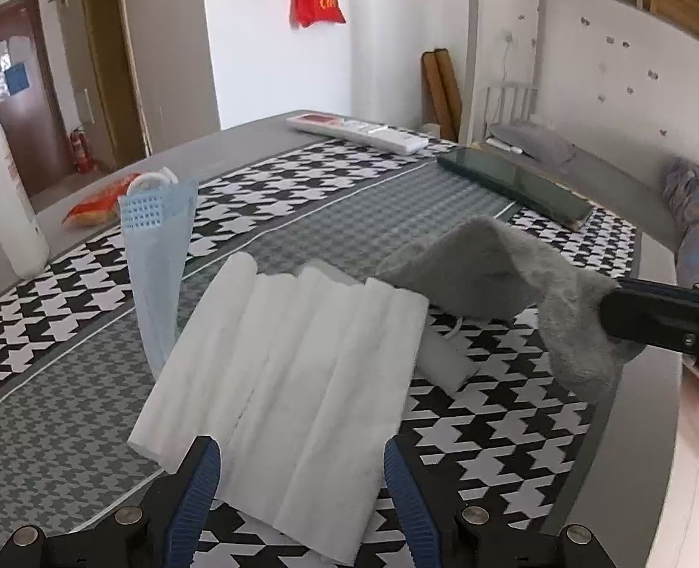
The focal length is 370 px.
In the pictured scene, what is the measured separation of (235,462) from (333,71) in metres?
1.716

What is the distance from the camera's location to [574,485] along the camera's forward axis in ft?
0.392

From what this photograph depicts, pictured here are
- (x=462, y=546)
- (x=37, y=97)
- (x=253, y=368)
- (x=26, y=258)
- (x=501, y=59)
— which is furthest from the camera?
(x=37, y=97)

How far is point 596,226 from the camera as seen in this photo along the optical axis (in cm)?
31.4

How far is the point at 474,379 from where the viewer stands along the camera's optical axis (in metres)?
0.163

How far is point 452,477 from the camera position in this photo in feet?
0.409

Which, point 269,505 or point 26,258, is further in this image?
point 26,258

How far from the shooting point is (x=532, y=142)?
1.342 meters

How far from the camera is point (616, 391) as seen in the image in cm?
15.9

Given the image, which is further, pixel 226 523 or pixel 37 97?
pixel 37 97

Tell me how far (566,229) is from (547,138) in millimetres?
1427

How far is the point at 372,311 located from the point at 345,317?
12 millimetres

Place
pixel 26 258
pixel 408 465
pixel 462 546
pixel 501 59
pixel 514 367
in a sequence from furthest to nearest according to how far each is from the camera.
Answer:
pixel 501 59, pixel 26 258, pixel 514 367, pixel 408 465, pixel 462 546

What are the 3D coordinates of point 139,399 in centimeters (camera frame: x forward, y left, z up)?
(14.4, 9.6, -5.0)

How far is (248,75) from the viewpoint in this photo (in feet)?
3.939

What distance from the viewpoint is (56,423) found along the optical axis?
0.127m

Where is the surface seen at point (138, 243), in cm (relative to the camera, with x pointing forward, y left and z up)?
(12.1, 7.6, 1.8)

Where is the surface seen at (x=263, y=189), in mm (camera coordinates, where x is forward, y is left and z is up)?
(314, 73, 85)

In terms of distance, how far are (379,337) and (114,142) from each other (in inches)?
108.99

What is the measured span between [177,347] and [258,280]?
55mm

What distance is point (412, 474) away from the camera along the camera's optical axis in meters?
0.087

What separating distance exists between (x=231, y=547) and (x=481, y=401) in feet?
0.393

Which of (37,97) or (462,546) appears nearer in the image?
(462,546)
